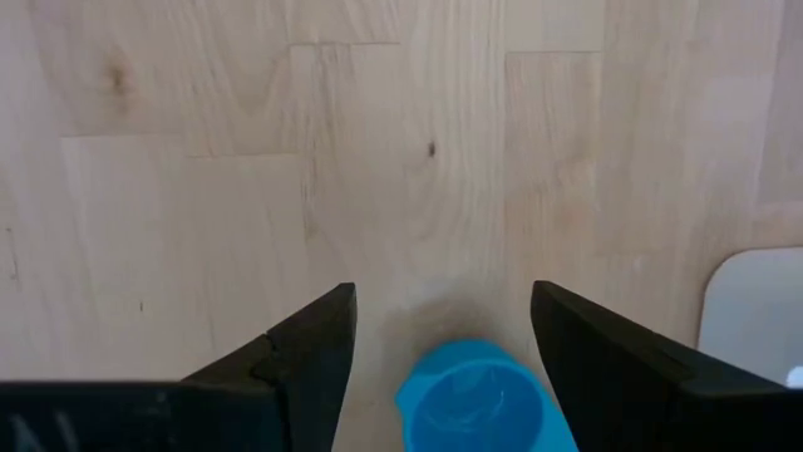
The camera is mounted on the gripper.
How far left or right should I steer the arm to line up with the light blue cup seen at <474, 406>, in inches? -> Estimate: 1.0 in right.
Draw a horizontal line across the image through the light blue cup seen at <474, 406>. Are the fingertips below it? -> No.
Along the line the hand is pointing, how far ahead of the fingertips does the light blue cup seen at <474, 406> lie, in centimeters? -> 6.6 cm along the approach axis.
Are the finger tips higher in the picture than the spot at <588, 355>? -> Yes.
